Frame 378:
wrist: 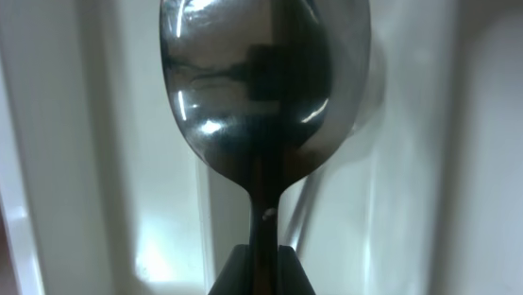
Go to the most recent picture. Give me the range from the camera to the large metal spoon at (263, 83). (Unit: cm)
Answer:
About 8.4 centimetres from the camera.
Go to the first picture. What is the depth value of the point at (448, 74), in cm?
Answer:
Close to 16.6 centimetres.
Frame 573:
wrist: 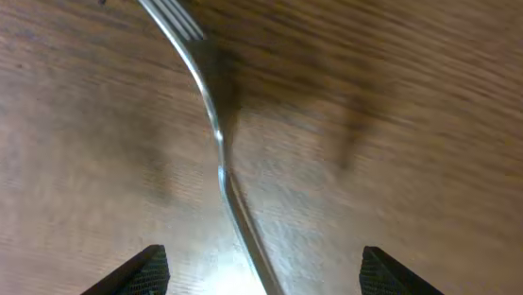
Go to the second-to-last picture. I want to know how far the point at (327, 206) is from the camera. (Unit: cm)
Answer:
About 19.4 centimetres from the camera.
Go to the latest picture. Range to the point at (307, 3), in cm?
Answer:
Approximately 10.0 centimetres.
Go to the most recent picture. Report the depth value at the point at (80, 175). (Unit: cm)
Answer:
About 10.8 centimetres from the camera.
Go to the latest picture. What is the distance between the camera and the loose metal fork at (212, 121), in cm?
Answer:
It's roughly 10.7 centimetres from the lens.
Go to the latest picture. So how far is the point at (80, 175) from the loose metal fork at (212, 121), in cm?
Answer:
Roughly 5.1 centimetres in a straight line.
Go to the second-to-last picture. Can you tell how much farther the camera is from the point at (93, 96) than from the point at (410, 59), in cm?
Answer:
by 2.9 centimetres
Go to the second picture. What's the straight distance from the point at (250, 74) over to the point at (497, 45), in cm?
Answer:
Just about 9.0 centimetres.
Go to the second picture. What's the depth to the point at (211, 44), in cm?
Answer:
Maybe 10.0 centimetres.
